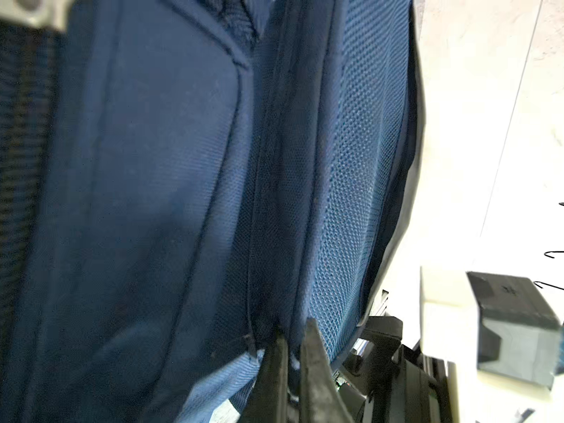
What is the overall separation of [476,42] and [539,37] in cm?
9.6

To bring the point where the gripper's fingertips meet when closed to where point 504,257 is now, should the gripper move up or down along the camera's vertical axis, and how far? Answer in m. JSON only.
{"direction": "down", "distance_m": 0.049}

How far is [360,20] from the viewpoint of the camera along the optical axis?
67 mm

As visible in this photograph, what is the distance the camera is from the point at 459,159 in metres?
0.518

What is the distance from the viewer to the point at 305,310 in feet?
0.278

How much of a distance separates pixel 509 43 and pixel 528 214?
320 millimetres

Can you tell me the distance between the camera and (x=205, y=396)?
94mm

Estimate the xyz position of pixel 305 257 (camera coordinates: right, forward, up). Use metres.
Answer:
(0.008, 0.083, -0.015)

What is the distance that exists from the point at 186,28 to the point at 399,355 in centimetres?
19.9

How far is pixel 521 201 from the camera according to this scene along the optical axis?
0.466 m

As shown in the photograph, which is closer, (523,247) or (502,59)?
(502,59)

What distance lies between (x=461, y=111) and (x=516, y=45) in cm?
13.0

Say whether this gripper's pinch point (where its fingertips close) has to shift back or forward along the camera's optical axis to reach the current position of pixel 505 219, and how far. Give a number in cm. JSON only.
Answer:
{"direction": "forward", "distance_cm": 39.5}

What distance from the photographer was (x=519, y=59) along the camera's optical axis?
417 millimetres

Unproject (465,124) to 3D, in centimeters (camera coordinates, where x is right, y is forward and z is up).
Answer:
(40.7, 49.5, 18.0)

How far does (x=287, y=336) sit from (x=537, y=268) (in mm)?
669

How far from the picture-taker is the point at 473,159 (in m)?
0.502

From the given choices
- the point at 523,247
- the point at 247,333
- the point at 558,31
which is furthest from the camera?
the point at 523,247

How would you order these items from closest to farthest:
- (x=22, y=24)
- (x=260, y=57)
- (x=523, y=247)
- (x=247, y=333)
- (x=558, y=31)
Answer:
1. (x=22, y=24)
2. (x=260, y=57)
3. (x=247, y=333)
4. (x=558, y=31)
5. (x=523, y=247)

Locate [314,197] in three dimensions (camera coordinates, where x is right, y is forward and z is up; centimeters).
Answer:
(1.1, 7.9, 0.4)

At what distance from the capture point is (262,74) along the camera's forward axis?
0.074 m

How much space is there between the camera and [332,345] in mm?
107

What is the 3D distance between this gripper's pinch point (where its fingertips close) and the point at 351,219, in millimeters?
51

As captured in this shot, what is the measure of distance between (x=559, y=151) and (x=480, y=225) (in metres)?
0.185

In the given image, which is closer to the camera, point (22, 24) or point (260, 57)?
point (22, 24)

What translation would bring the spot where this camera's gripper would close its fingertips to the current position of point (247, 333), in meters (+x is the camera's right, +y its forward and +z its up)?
(-0.018, 0.000, 0.003)

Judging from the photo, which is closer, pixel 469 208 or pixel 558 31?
pixel 558 31
